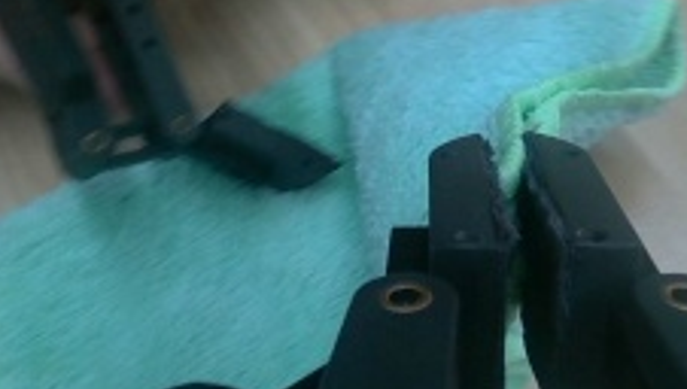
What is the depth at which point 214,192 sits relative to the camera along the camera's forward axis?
0.217 metres

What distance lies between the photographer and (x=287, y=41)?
249 millimetres

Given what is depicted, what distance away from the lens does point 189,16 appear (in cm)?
26.7

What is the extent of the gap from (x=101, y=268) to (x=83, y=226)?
0.016m

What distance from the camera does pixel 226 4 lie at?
0.869ft

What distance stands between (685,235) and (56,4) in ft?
0.604

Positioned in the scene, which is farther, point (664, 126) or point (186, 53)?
point (186, 53)

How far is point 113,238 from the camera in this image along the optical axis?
0.218 m

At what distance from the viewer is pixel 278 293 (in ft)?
0.659

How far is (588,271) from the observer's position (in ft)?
0.230

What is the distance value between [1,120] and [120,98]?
0.092m

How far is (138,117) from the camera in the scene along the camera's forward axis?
0.628ft

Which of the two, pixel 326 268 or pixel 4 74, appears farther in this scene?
pixel 4 74

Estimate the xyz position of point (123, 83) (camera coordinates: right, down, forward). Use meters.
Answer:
(-0.060, -0.031, 0.192)

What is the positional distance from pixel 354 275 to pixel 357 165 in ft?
0.110

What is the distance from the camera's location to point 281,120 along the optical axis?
22.4cm

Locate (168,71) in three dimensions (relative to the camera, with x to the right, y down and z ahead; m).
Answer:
(-0.047, -0.034, 0.188)

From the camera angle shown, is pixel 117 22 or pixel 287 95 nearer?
pixel 117 22

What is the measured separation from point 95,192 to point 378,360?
0.593 ft

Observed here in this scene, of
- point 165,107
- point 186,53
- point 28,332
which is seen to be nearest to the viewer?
point 165,107

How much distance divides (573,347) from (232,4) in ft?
0.733

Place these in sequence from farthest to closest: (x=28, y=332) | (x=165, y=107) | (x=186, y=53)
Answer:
1. (x=186, y=53)
2. (x=28, y=332)
3. (x=165, y=107)

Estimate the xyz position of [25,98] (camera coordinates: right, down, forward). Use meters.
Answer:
(-0.117, -0.036, 0.265)
